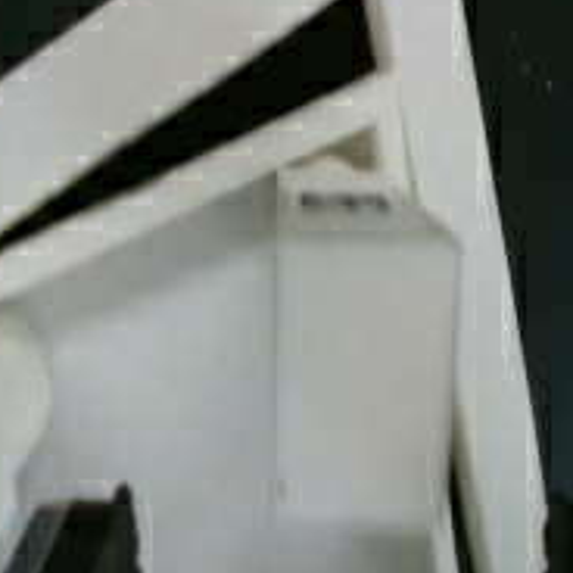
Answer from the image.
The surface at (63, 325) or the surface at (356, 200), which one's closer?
the surface at (356, 200)

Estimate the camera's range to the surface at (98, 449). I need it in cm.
18.0 cm

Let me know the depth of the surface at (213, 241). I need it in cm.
17.0 cm

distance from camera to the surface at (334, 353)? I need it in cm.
8.2 cm

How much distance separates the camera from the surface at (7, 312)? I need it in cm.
16.6 cm

